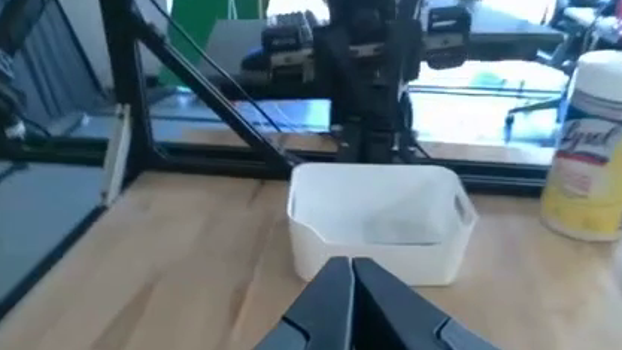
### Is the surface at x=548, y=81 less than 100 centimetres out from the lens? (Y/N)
N

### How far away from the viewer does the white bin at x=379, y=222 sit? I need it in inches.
24.6 inches

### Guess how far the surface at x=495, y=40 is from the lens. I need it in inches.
40.1 inches

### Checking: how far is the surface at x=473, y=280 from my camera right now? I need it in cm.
53.2 centimetres

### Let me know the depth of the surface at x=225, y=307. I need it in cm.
48.9 centimetres

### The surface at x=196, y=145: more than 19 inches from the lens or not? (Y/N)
Y

